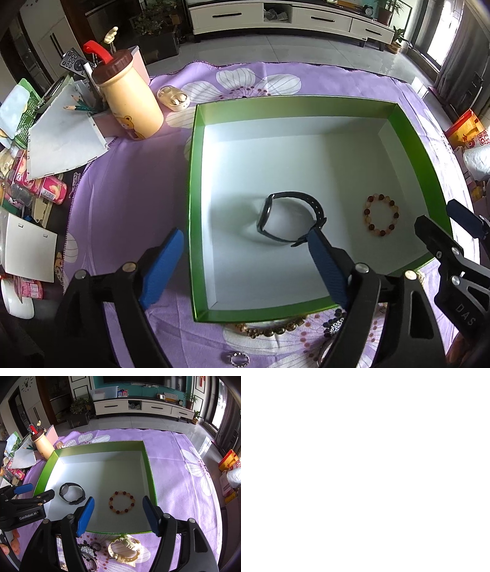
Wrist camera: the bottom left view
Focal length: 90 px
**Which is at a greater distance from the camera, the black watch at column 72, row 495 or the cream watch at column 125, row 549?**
the black watch

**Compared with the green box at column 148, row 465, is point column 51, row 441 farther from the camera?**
yes

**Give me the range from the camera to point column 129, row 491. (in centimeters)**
approx. 22.2 centimeters

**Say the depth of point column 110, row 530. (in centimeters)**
approx. 17.4 centimeters

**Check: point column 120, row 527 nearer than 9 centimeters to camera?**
no

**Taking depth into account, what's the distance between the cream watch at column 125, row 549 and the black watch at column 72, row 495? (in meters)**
approx. 0.190 meters

